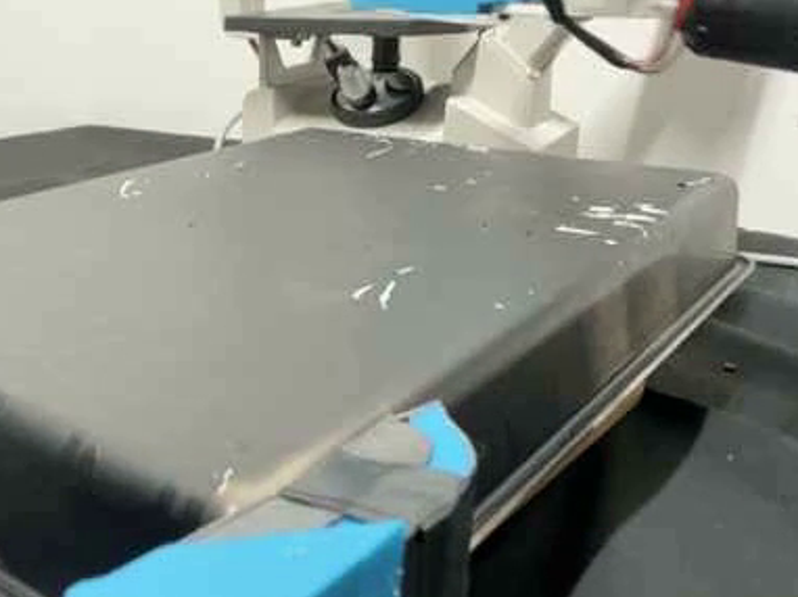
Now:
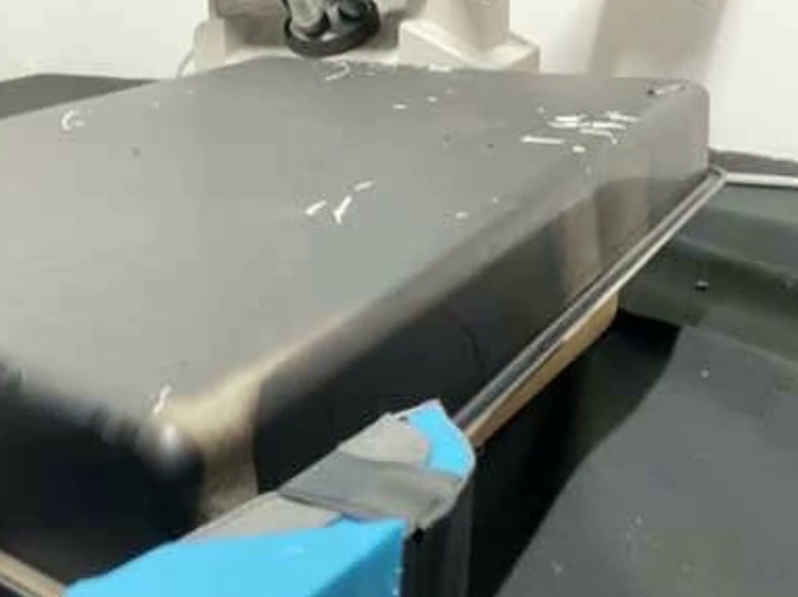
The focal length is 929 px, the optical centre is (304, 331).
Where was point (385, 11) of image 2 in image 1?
[430, 86]
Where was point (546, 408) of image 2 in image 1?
[573, 484]
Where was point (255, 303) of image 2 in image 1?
[307, 387]
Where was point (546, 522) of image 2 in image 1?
out of view
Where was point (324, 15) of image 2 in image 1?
[372, 89]
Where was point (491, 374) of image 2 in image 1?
[523, 457]
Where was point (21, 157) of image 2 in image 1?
[85, 227]
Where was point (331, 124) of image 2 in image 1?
[375, 204]
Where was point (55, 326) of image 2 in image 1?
[124, 402]
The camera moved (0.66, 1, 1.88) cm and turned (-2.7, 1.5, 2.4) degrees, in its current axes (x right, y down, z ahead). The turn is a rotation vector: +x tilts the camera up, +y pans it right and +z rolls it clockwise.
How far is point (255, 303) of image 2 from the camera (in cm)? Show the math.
In image 1: (307, 387)
Lens distortion: small
With the camera's turn undone = (307, 387) rotated by (2.7, -1.5, -2.4) degrees = (284, 344)
Shift in y = 344 - 303 = 41 px
Pixels from centre = 344 - 331 = 13 px
Depth = (focal length * move down - pixels from centre * move ahead) / shift = (929 * 1 - 13 * 1.88) / 41 = (929 - 24.44) / 41 = 904.56 / 41 = 22.1 cm
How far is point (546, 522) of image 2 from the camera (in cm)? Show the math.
In image 1: out of view, so can't triangulate
Depth by eye ≈ 32.4 cm
